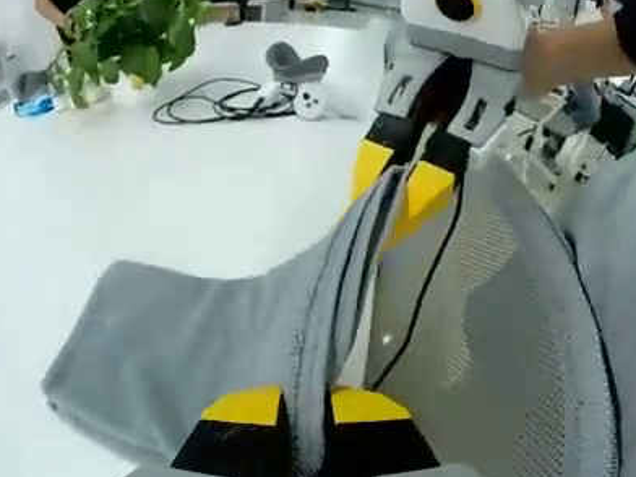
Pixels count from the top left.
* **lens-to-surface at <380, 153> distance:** 17.9 cm
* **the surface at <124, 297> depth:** 30.5 cm
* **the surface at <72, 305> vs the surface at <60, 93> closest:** The surface at <72, 305>
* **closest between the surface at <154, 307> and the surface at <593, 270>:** The surface at <593, 270>
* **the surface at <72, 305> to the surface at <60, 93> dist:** 65.3 cm
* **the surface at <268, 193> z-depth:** 46.7 cm
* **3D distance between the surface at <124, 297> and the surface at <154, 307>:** 3.9 cm
